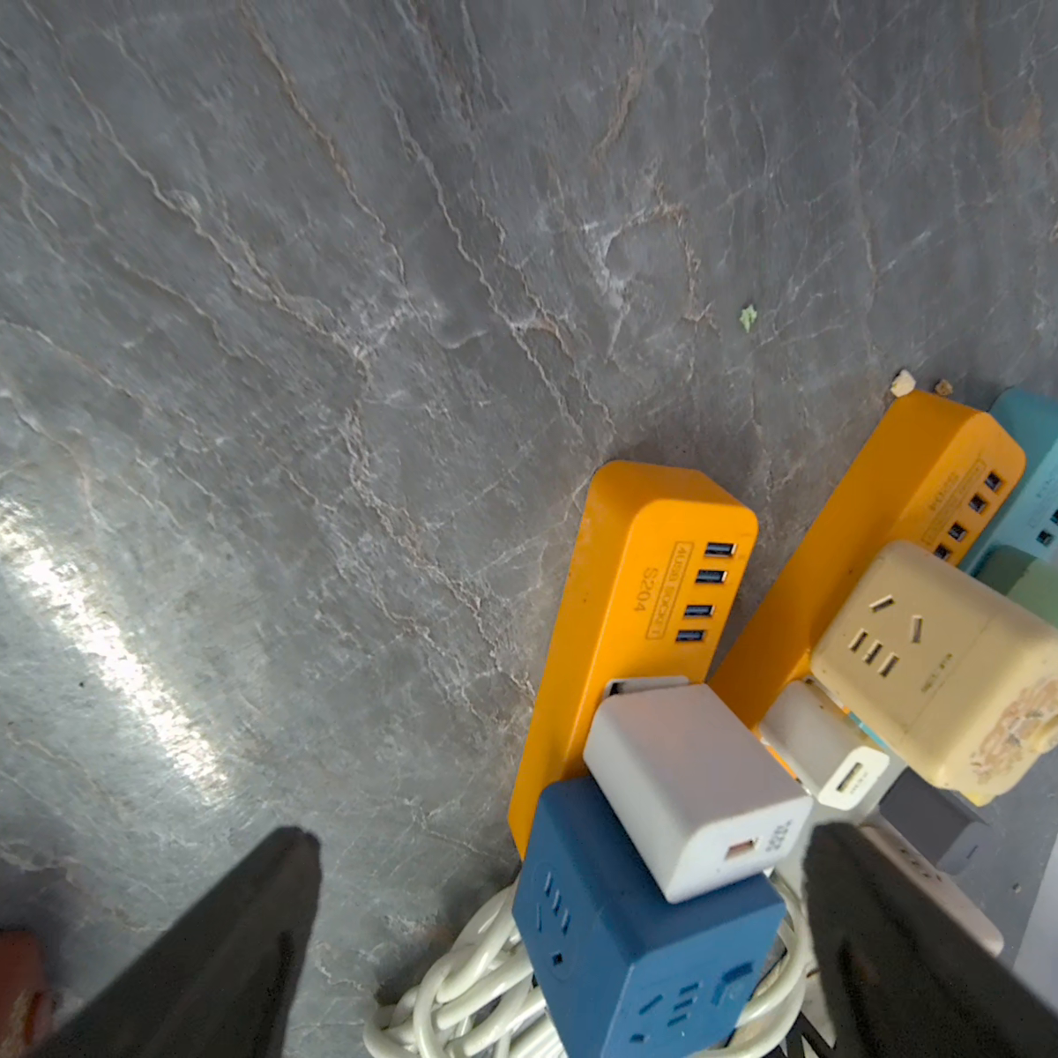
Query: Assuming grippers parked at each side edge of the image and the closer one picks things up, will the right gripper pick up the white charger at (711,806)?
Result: yes
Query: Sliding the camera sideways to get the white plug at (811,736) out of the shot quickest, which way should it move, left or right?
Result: left
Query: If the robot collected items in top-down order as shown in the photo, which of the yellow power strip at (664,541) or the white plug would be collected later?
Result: the white plug
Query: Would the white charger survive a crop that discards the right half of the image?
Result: no
